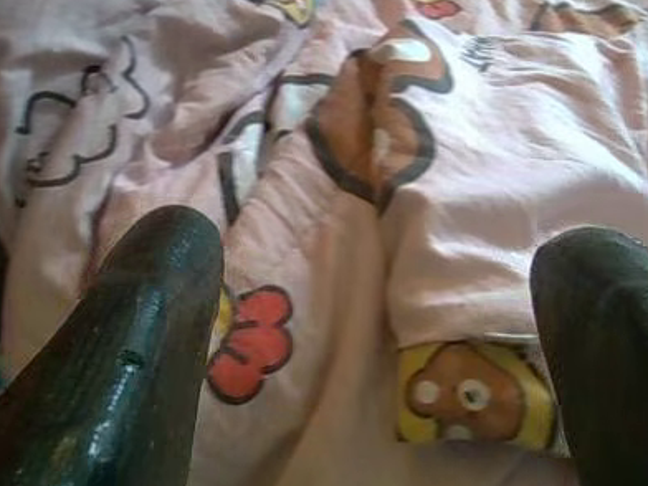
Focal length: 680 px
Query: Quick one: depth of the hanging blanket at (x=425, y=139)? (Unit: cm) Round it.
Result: Depth: 34 cm.
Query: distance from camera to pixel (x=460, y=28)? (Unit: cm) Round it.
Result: 57 cm, roughly.
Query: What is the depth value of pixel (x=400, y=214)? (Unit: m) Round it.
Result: Close to 0.31 m.
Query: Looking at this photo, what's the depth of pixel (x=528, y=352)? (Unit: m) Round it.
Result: Pixel (x=528, y=352) sits about 0.28 m away.
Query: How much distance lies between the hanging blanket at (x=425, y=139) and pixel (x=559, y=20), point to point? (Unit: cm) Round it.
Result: It's about 32 cm.
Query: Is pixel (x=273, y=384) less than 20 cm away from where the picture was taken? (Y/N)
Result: N
